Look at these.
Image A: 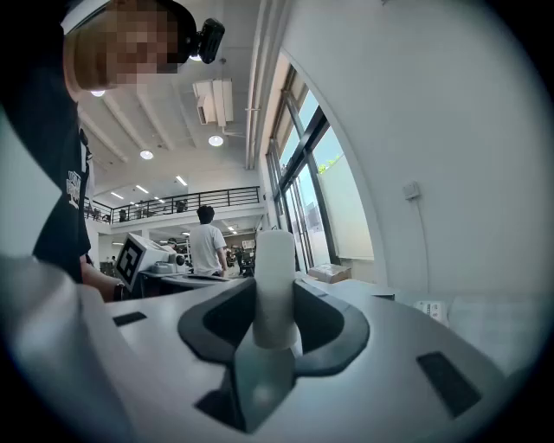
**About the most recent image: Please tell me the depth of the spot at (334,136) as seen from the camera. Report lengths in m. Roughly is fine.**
1.5

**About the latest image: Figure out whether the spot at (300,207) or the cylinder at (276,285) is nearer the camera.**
cylinder at (276,285)

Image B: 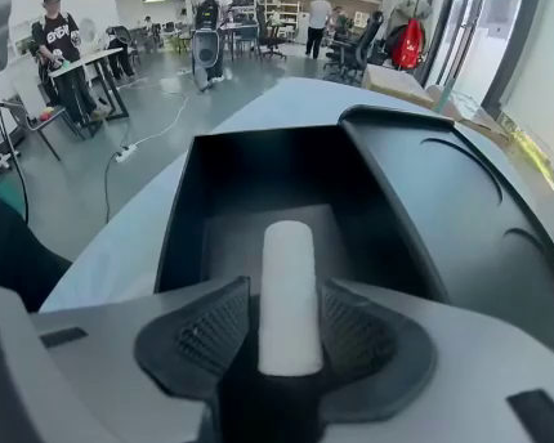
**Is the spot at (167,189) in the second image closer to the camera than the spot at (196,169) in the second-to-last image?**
yes

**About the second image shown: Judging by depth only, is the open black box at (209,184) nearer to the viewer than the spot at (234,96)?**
yes

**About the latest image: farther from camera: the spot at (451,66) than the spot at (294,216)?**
yes

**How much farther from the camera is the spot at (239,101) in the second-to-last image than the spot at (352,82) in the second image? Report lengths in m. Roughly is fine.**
0.6

